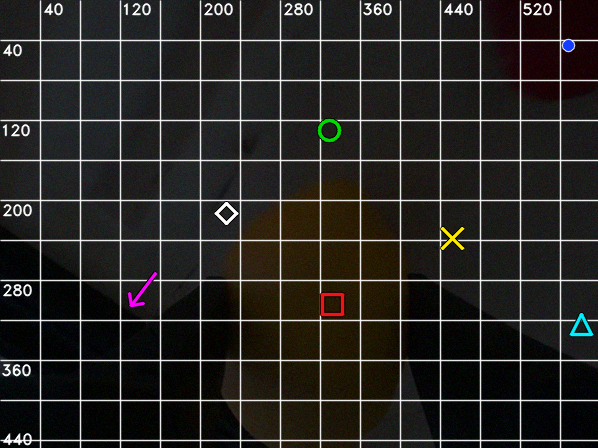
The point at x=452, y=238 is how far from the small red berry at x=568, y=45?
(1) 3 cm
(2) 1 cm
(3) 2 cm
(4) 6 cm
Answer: 4
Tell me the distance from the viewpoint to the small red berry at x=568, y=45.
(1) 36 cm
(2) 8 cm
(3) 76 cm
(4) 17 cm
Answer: 2
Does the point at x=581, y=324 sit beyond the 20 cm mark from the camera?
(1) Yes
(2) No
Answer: 2
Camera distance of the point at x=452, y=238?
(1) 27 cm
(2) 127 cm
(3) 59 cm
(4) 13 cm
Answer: 4
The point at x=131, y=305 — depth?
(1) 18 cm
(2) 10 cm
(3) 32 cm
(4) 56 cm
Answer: 1
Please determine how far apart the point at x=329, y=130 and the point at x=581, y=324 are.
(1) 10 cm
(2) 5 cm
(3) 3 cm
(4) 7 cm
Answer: 1
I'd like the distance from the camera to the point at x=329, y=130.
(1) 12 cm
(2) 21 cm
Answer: 1
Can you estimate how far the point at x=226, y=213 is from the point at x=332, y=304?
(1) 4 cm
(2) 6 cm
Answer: 2
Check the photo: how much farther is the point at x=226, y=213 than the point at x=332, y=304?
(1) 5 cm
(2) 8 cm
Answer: 1
